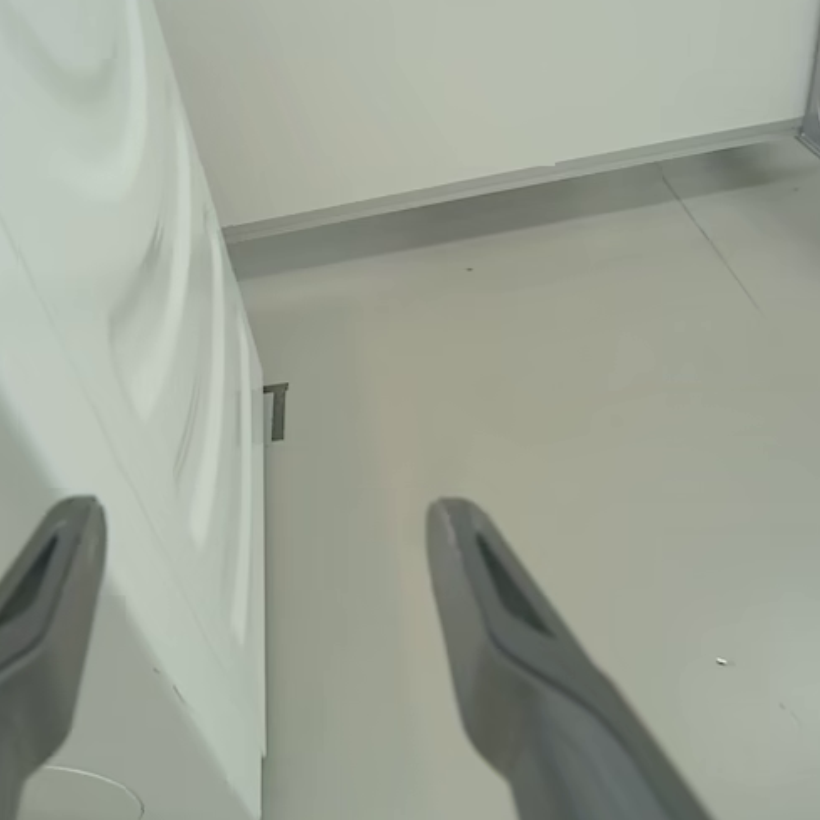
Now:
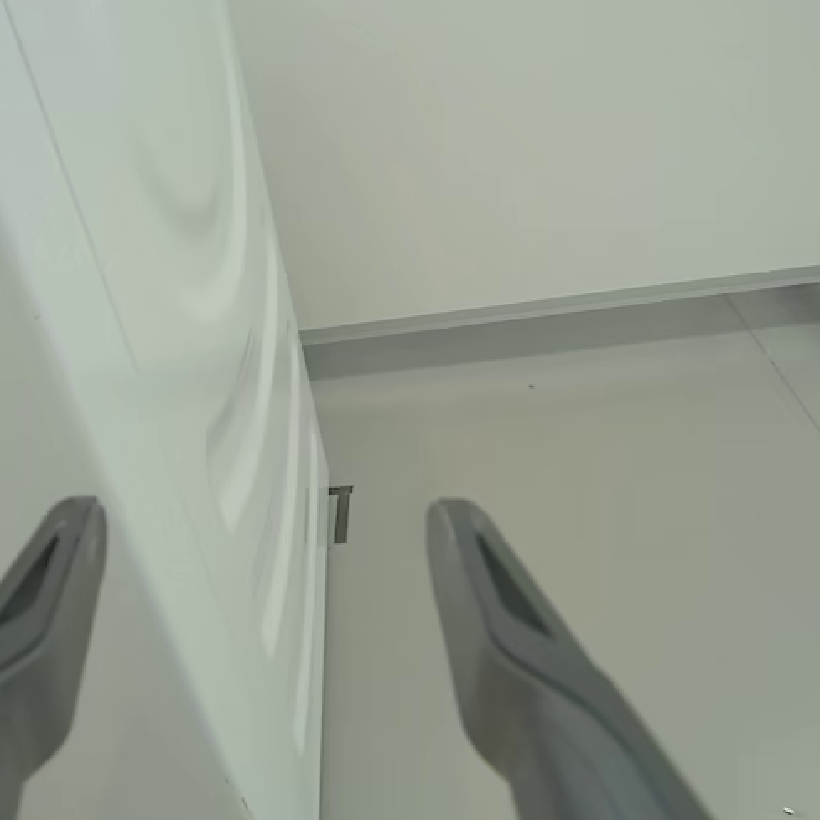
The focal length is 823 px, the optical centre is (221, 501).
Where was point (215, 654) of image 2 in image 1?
[131, 545]
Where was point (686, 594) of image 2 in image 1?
[620, 466]
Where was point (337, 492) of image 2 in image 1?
[272, 390]
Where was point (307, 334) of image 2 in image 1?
[232, 230]
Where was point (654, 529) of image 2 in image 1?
[588, 404]
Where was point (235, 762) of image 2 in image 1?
[162, 654]
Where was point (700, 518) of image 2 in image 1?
[632, 391]
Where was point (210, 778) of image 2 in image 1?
[137, 672]
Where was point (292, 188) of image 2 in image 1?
[203, 69]
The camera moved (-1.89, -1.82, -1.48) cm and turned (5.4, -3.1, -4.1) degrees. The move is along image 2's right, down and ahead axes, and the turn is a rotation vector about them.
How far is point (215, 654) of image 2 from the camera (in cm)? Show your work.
In image 1: (131, 545)
Lens distortion: small
With the camera's turn undone = (131, 545) rotated by (-5.4, 3.1, 4.1) degrees = (170, 618)
Disparity in x = 170 - 215 = -45 px
Pixels from centre = 170 - 221 = -51 px
Depth = (focal length * move right - pixels from centre * move ahead) / disparity = (823 * (-1.89) - (-51) * (-1.48)) / (-45) = (-1555.47 - 75.48) / (-45) = -1630.95 / (-45) = 36.2 cm
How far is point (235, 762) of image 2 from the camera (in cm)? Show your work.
In image 1: (162, 654)
Lens distortion: small
With the camera's turn undone = (162, 654) rotated by (-5.4, 3.1, 4.1) degrees = (192, 732)
Disparity in x = 192 - 235 = -43 px
Pixels from centre = 192 - 221 = -29 px
Depth = (focal length * move right - pixels from centre * move ahead) / disparity = (823 * (-1.89) - (-29) * (-1.48)) / (-43) = (-1555.47 - 42.92) / (-43) = -1598.39 / (-43) = 37.2 cm
